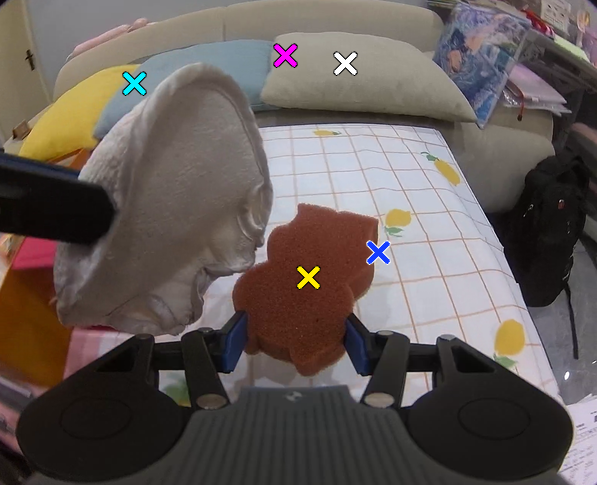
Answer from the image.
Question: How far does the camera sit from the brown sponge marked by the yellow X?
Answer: 15 cm.

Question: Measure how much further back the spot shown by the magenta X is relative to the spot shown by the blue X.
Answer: 23 cm.

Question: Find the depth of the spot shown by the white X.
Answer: 49 cm.

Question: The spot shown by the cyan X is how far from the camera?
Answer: 54 cm.

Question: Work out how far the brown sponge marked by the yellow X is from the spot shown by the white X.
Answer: 52 cm.

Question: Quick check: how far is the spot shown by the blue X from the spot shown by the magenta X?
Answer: 50 cm.

